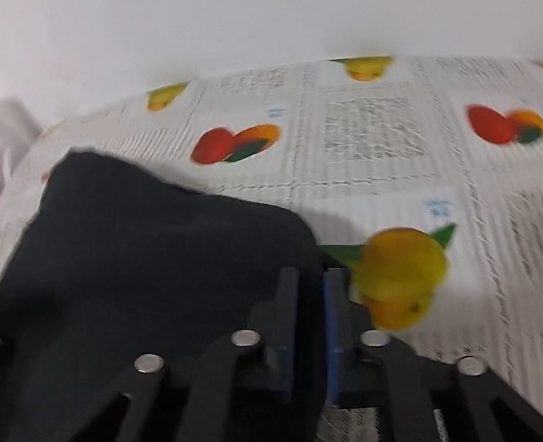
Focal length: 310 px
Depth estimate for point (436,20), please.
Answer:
Approximately 25 cm.
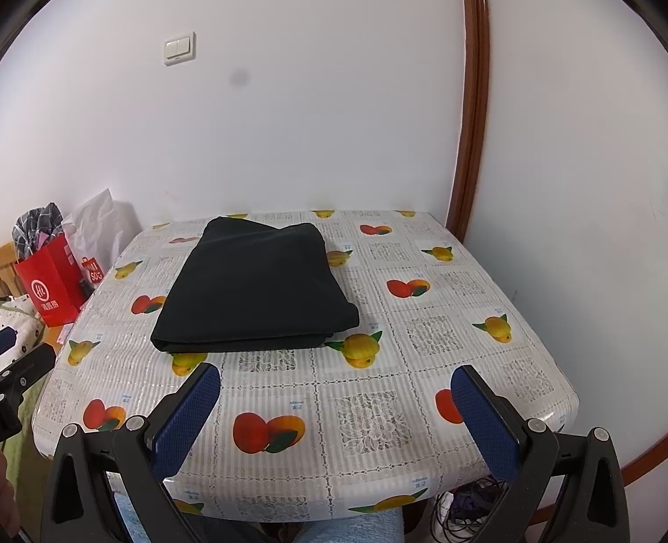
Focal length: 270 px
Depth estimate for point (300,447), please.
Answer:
Approximately 26 cm.
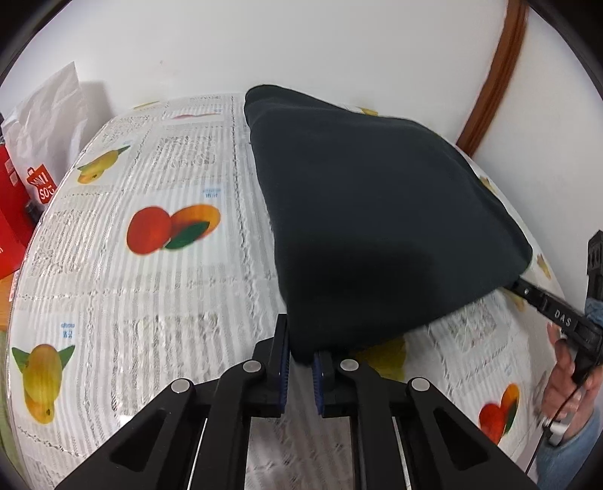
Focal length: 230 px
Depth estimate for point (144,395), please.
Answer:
Approximately 9 cm.
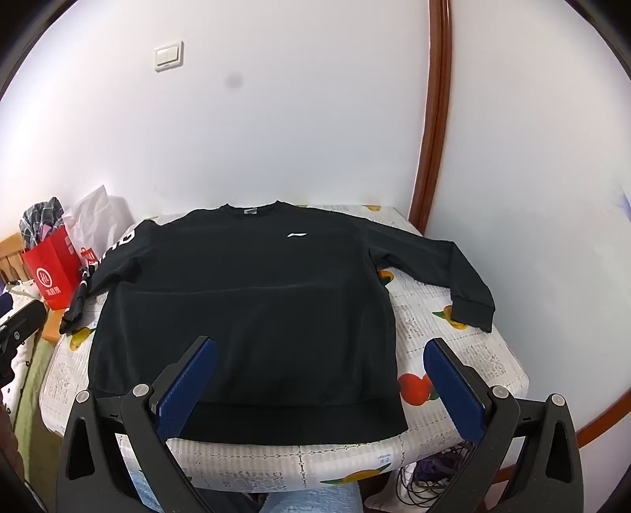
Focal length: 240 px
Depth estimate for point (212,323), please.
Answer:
Approximately 35 cm.
